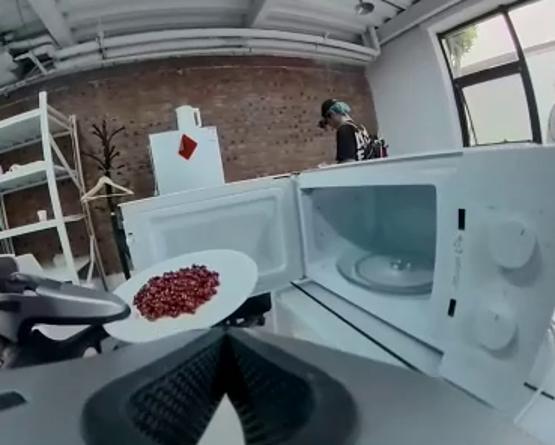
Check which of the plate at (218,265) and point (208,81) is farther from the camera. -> Looks like point (208,81).
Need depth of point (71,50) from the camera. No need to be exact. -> Close to 104 cm.
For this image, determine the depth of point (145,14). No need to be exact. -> I'd estimate 134 cm.
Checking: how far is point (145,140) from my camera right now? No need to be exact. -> 177 cm, roughly.
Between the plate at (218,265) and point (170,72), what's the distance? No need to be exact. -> About 236 cm.
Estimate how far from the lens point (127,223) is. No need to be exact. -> Depth: 33 cm.
